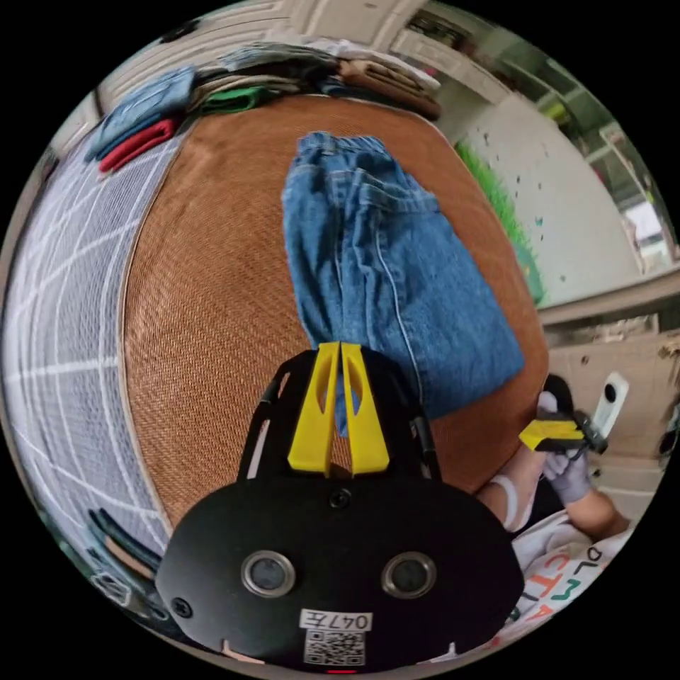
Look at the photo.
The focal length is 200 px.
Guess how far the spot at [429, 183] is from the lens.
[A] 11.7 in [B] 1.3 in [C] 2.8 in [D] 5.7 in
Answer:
A
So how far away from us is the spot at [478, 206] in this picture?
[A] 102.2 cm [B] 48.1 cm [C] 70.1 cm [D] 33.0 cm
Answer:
D
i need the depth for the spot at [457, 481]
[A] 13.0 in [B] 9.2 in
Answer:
B
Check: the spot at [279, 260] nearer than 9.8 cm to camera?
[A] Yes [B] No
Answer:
B
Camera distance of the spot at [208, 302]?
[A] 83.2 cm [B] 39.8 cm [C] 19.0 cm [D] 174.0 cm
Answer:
C
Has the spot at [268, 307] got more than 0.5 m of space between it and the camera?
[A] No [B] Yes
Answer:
A
